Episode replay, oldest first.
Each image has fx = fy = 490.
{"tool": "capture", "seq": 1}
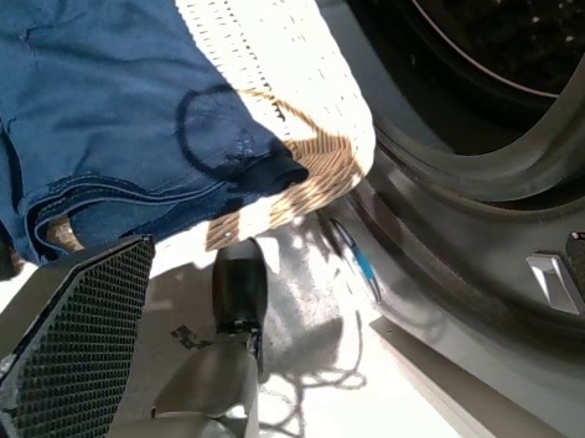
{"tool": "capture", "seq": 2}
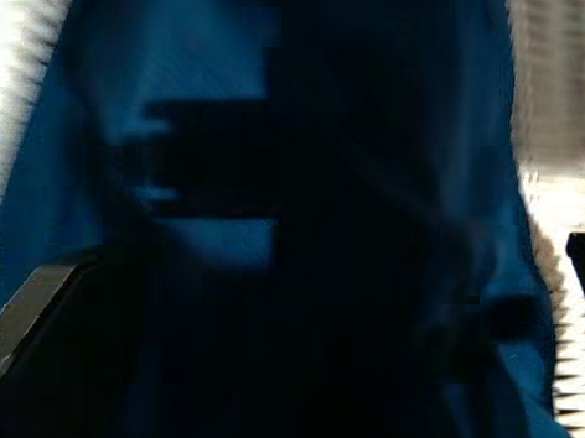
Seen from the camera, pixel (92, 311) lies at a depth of 3.3 in.
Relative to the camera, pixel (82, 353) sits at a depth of 3.2 in.
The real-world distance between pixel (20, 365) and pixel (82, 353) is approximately 0.7 in.
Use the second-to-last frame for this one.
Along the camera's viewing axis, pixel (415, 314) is 14.0 in out.
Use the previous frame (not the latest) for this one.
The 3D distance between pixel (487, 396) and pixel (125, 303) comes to 10.9 in.
